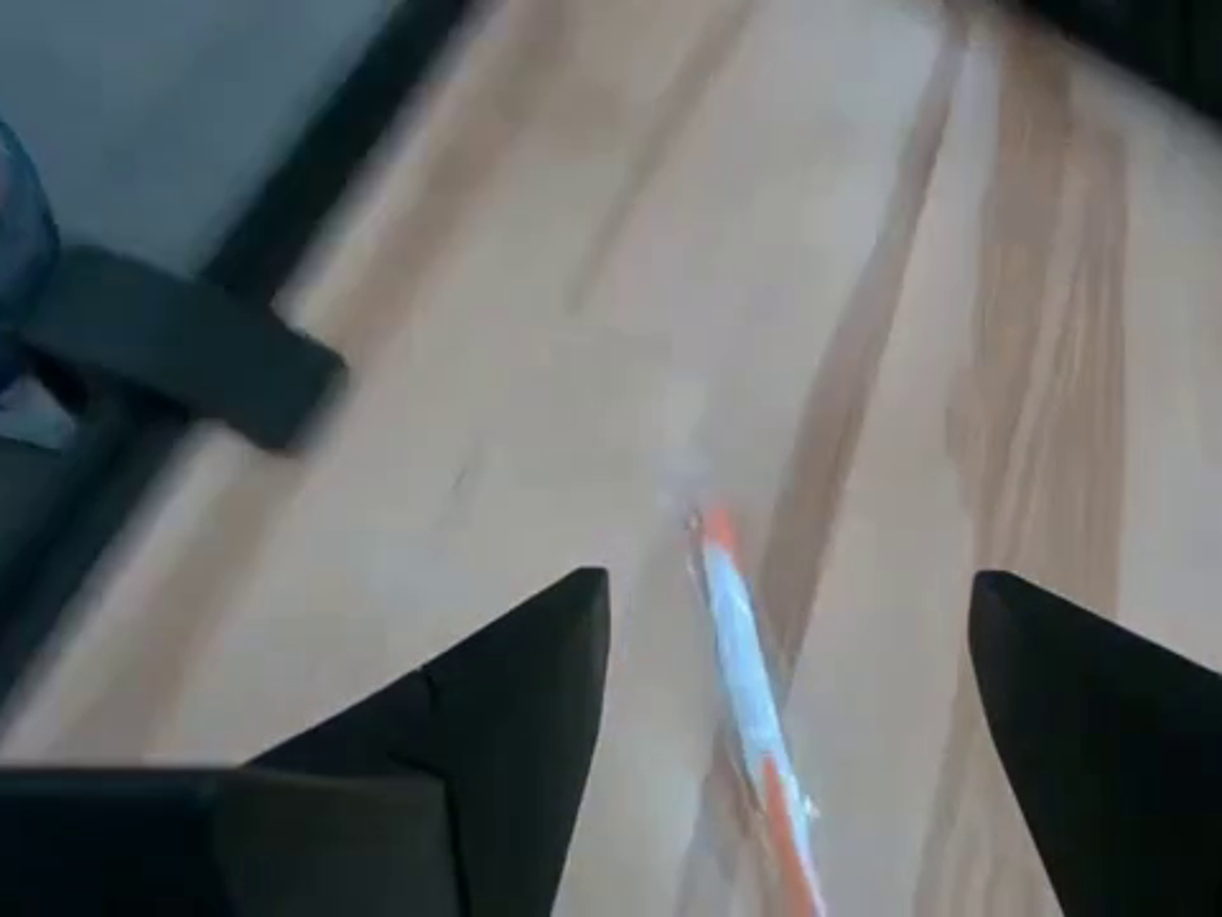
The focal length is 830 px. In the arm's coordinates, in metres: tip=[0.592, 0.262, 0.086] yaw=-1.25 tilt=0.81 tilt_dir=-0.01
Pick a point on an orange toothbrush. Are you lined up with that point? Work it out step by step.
Orange toothbrush: pixel (752, 676)
Spot straight below the gripper: (636, 687)
Gap right in the image ≈ 0.028 m
Gap up in the image ≈ 0.004 m
Image right, in the arm's axes = (cos(yaw), sin(yaw)) = (cos(-1.25), sin(-1.25)) = (0.315, -0.949)
Image up, in the arm's axes = (-sin(yaw), cos(yaw)) = (0.949, 0.315)
Move = gap right × image right + gap up × image up = 0.028 × (0.315, -0.949) + 0.004 × (0.949, 0.315) = (0.013, -0.025) m
Goal = tip + move = (0.592, 0.262) + (0.013, -0.025) = (0.605, 0.237) m
Length of the move = √(0.013² + (-0.025)²) = 0.028 m
Lined up (within 0.02 m)? 0.028 ≥ 0.02, so no
